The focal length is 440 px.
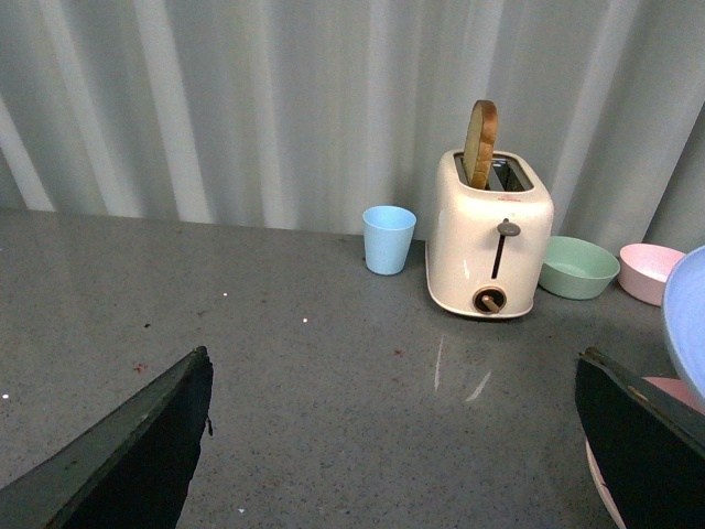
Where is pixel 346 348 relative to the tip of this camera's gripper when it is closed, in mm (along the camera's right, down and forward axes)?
(-16, 69, 412)

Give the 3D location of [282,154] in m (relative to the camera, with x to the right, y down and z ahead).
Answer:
(-0.111, -0.186, 0.703)

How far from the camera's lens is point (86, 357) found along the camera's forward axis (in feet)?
1.617

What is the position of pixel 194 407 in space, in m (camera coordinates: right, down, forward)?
(-0.032, 0.028, 0.089)

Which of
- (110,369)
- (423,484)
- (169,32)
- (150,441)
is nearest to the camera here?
(150,441)

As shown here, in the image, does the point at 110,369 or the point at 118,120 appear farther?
the point at 118,120

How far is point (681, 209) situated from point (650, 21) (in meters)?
0.276

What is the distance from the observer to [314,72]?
65.6 centimetres

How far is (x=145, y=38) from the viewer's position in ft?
2.068

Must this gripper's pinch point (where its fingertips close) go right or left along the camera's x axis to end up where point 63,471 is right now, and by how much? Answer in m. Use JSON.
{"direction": "left", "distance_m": 0.050}

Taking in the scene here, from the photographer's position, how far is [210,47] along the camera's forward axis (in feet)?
2.149

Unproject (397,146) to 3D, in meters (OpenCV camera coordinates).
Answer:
(0.070, -0.196, 0.689)

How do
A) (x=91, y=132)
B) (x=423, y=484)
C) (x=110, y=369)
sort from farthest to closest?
(x=91, y=132), (x=110, y=369), (x=423, y=484)

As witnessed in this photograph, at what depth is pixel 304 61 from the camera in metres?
0.647

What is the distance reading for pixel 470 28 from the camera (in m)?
0.577

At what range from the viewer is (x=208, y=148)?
72.7 cm

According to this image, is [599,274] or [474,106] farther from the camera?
[599,274]

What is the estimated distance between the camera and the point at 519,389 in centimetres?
46.4

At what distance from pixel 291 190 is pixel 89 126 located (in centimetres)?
34.3

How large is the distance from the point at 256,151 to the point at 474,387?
501 mm

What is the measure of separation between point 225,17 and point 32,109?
1.254 feet

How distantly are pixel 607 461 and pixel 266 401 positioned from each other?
394mm

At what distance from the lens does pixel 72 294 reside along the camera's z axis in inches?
23.48

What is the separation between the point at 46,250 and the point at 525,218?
71.6 cm

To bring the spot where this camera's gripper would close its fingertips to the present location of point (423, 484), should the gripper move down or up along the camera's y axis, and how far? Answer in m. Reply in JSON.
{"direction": "down", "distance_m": 0.159}

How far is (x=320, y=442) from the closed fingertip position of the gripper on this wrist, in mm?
333

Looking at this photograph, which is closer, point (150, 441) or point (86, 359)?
point (150, 441)
